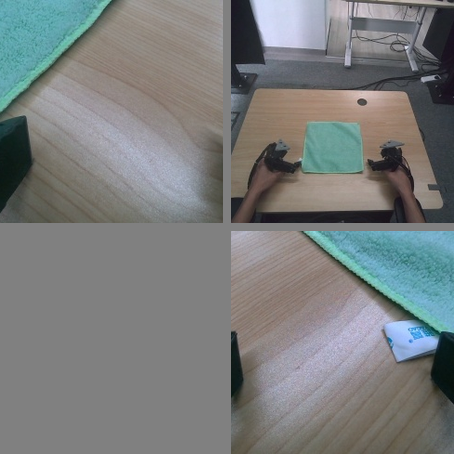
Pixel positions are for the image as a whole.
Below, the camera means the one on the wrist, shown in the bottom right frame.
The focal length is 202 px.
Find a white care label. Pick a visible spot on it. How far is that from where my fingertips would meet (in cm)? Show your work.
Where the fingertips would meet: pixel (342, 346), depth ≈ 11.2 cm
White care label: pixel (409, 339), depth ≈ 10.3 cm
Forward = object depth - fingertip depth = 10.3 - 11.2 = -0.9 cm
Right of the fingertips ≈ 3.3 cm
Down from the fingertips ≈ -0.4 cm
Straight-line distance = √(forward² + right² + down²) = √((-0.9)² + 3.3² + (-0.4)²) = 3.4 cm
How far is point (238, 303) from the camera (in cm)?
11.3
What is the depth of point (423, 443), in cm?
8.6
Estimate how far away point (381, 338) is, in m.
0.11
